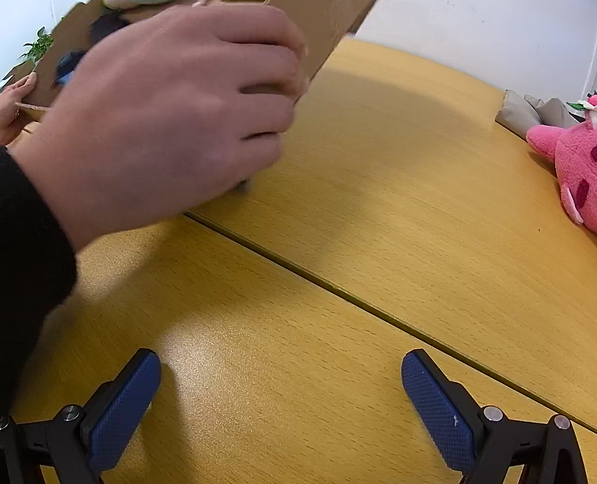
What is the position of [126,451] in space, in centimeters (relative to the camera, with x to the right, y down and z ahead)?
(-6.8, 8.3, 7.6)

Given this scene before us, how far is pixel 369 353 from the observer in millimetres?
111

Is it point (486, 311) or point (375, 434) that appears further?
point (486, 311)

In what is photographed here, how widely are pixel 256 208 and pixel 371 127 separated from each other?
0.150 meters

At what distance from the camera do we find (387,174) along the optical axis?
19.4cm

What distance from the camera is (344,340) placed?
0.115 m

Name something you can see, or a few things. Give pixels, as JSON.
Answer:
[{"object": "grey cloth", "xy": [529, 113]}]

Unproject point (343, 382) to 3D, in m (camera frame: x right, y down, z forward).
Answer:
(0.018, 0.055, 0.103)

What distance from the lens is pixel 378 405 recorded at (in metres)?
0.097

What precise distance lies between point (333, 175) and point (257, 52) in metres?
0.104

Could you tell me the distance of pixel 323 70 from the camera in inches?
14.46

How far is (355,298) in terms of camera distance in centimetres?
12.9

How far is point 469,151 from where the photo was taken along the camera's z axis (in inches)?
9.41

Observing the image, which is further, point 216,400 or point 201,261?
point 201,261

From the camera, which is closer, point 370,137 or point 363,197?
point 363,197

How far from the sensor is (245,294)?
0.128 metres

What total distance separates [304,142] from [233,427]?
198mm
